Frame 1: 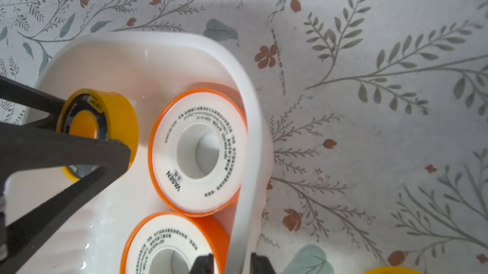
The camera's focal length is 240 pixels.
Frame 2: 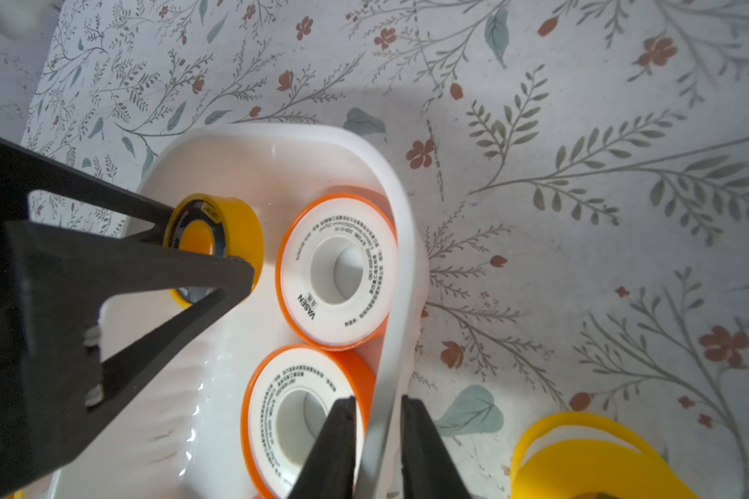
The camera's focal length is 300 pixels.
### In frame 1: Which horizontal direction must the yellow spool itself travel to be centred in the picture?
right

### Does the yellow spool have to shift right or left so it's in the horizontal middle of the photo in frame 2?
right

